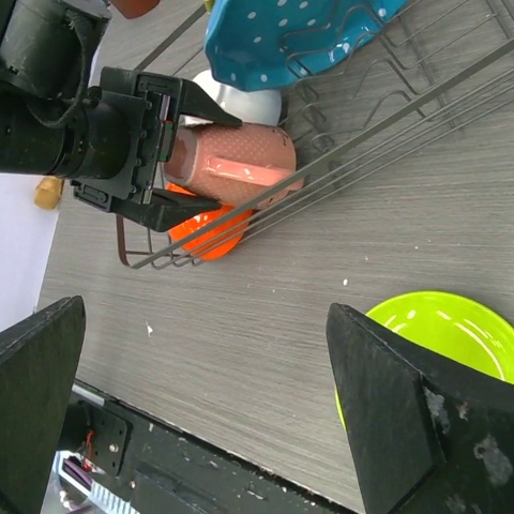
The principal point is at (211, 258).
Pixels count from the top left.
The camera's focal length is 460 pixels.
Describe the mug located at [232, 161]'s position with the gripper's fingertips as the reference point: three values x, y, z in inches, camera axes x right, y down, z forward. 0.8, -3.8, 9.3
